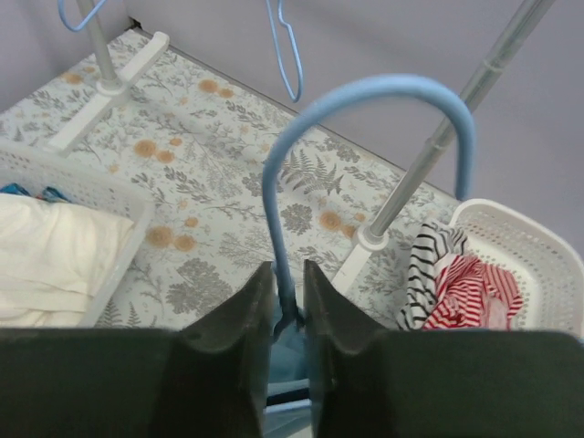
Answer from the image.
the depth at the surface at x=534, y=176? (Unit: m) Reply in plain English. The camera sees the surface at x=534, y=176 at a depth of 0.622m.
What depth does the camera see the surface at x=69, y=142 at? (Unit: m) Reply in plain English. In camera coordinates, the surface at x=69, y=142 has a depth of 0.604m.
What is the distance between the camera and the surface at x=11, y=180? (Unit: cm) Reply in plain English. From the lens, the surface at x=11, y=180 is about 52.0cm away.
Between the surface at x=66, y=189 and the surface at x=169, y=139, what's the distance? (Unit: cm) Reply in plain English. distance from the surface at x=66, y=189 to the surface at x=169, y=139 is roughly 20.8cm
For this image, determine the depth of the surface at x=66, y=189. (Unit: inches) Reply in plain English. Measured from the camera, the surface at x=66, y=189 is 20.3in away.
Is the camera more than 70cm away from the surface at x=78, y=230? no
